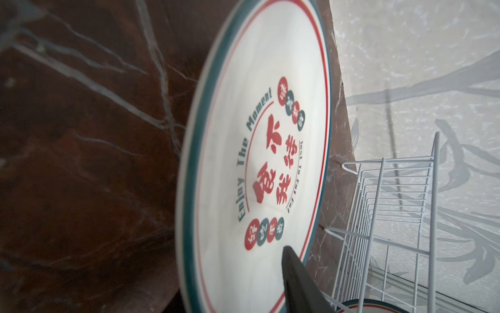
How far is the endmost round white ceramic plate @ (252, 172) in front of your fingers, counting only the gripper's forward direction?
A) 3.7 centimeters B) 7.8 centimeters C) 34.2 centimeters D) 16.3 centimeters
A
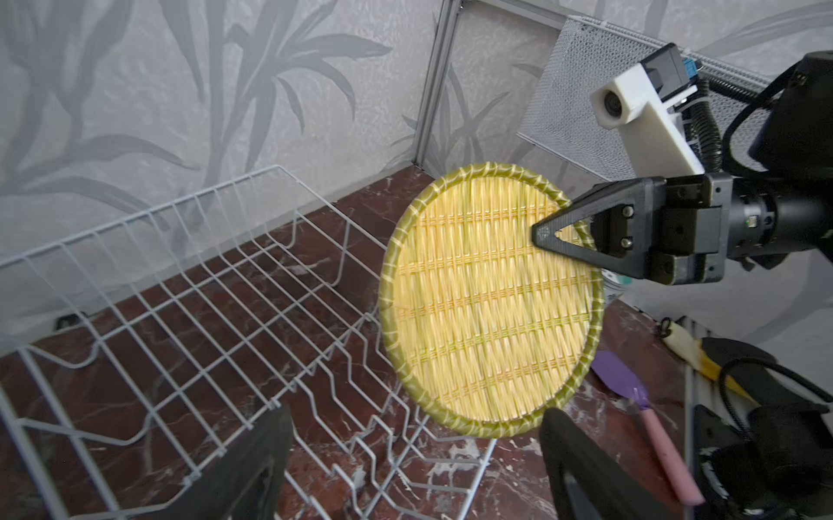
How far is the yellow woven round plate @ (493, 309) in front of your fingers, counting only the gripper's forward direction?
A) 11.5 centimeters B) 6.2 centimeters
A
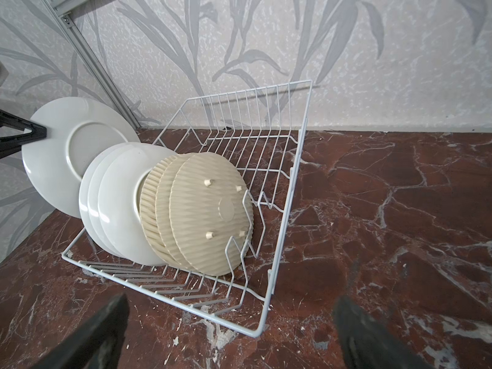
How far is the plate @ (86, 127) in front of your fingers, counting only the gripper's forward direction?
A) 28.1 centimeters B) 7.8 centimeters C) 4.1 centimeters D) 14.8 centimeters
A
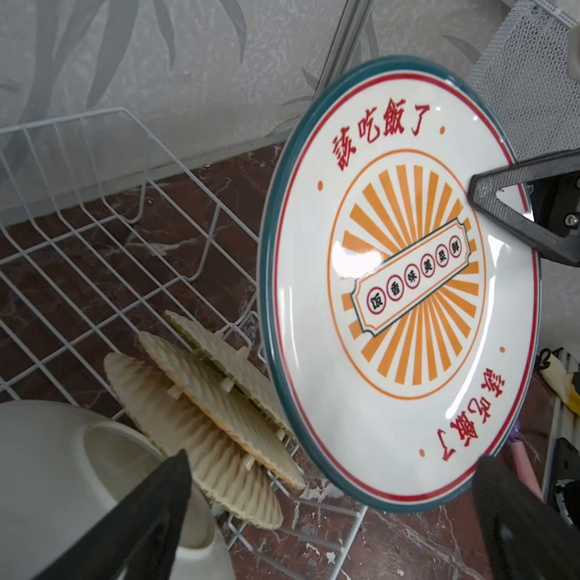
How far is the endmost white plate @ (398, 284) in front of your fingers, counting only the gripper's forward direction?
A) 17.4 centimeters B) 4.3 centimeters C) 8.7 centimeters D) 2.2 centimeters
C
